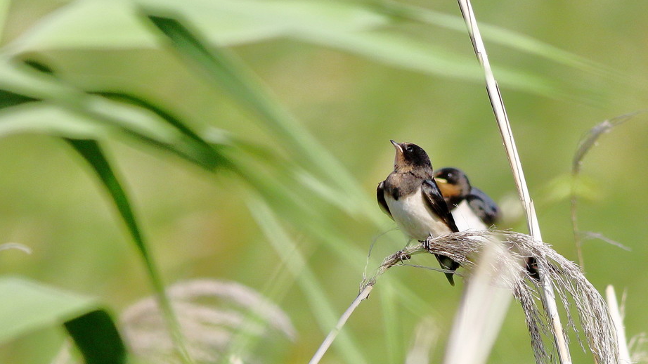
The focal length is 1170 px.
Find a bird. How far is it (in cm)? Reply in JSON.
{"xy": [416, 199], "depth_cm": 115.0}
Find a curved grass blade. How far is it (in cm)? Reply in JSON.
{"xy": [138, 240], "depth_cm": 99.7}
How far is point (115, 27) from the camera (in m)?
1.087
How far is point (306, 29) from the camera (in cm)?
95.0
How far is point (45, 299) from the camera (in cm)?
91.8
